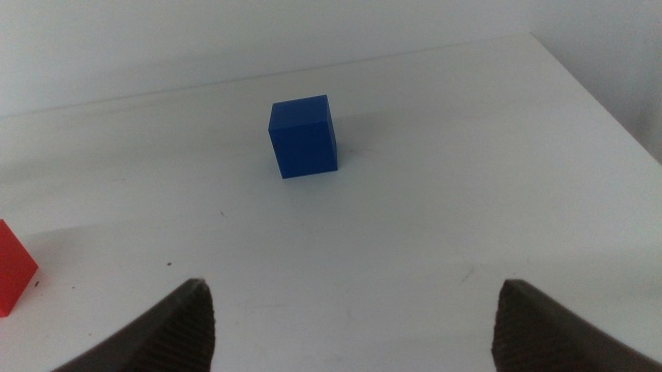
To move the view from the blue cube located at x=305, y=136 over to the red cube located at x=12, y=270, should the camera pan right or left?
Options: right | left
left
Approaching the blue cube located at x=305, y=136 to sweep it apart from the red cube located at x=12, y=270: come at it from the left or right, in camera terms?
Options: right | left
left
